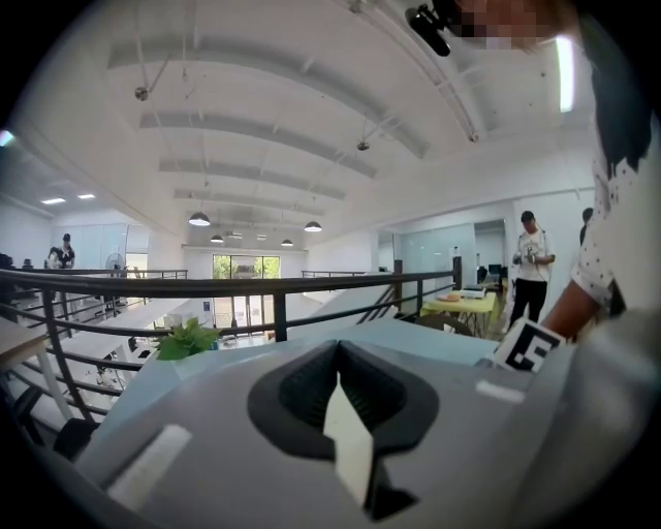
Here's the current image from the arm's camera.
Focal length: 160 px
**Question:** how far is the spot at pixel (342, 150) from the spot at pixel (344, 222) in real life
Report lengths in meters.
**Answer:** 2.31 meters

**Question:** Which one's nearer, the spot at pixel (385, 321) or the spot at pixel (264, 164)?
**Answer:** the spot at pixel (385, 321)

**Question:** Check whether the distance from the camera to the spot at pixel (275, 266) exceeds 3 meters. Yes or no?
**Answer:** yes

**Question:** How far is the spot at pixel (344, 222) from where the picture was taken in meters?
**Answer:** 5.11 meters

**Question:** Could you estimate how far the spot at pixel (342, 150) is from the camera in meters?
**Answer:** 3.19 meters

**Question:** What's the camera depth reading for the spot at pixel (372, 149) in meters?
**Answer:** 3.05 meters

